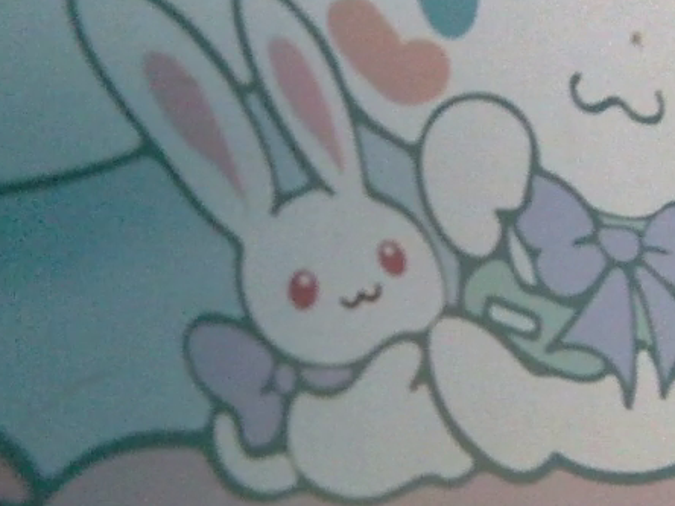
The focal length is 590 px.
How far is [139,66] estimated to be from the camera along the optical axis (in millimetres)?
38

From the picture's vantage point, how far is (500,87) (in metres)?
0.05

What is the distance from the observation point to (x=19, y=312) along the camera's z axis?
0.03 m

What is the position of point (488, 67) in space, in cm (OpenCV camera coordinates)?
(1.2, -1.4, 4.6)

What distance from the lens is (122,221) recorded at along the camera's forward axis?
0.119 ft

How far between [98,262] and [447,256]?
0.078ft

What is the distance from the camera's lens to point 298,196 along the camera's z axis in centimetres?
4.0

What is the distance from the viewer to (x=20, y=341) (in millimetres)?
34

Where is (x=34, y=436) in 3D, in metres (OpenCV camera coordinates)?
(-0.017, 0.011, 0.033)

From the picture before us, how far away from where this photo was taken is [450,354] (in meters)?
0.04

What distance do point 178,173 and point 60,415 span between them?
0.053ft

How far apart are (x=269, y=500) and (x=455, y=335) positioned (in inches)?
0.69

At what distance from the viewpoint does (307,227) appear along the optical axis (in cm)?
4.0

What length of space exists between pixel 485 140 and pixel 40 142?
31 millimetres

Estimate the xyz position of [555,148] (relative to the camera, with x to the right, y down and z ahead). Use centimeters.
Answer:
(1.8, -0.8, 4.8)

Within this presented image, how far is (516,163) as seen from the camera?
47 mm
